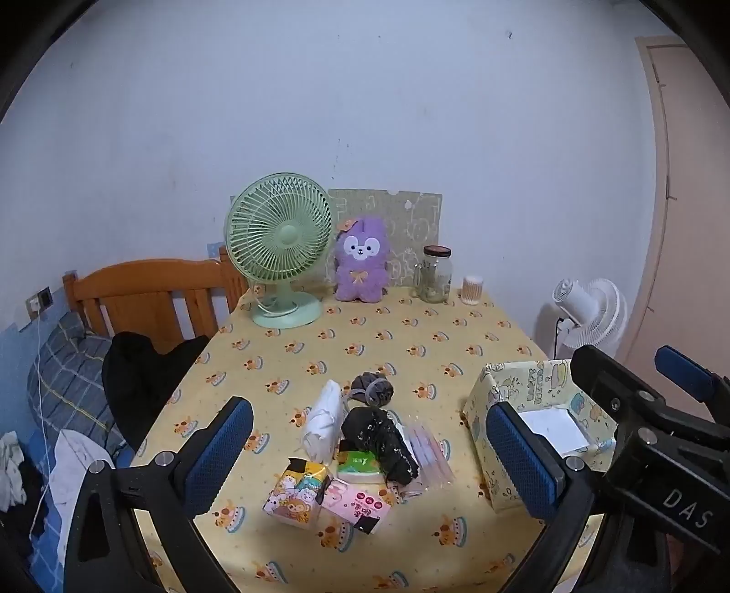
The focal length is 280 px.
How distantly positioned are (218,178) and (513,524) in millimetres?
943

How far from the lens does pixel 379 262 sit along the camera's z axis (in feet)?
2.274

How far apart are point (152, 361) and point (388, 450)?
819mm

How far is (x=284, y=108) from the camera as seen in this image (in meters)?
0.567

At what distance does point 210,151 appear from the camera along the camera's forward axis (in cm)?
59.5

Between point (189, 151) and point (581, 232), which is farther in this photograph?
point (581, 232)

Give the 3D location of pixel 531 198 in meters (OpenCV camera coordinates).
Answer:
(0.509, -0.376, 0.712)

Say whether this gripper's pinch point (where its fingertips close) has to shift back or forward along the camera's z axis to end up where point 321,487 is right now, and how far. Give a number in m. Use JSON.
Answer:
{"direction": "forward", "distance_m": 0.115}

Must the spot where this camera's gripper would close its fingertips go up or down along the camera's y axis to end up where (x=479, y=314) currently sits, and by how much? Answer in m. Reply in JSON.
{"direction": "up", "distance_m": 0.046}

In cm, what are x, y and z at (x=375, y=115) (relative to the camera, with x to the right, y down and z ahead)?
(1.9, -53.7, 59.8)

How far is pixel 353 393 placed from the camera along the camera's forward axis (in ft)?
1.290

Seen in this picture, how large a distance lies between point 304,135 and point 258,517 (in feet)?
2.603

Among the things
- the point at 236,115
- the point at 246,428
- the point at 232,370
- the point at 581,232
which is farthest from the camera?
the point at 581,232

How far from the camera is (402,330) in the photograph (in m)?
0.592

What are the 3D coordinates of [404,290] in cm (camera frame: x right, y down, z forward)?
(10.5, -8.0, 79.2)

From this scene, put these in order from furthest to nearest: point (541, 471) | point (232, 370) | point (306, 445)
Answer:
point (232, 370) > point (306, 445) > point (541, 471)

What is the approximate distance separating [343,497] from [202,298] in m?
0.754

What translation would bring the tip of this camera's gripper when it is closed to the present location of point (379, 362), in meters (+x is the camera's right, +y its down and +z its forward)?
(0.021, 0.041, 0.359)

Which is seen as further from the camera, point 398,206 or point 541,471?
point 398,206

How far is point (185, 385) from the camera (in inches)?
15.63

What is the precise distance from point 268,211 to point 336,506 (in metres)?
0.452

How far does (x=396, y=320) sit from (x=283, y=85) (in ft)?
2.293

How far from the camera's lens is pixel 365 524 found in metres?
0.223

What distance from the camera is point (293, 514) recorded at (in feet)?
0.694

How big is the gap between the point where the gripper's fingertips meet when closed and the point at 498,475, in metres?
0.205

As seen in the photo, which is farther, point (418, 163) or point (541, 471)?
point (418, 163)

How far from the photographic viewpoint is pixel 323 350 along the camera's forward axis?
0.519 metres
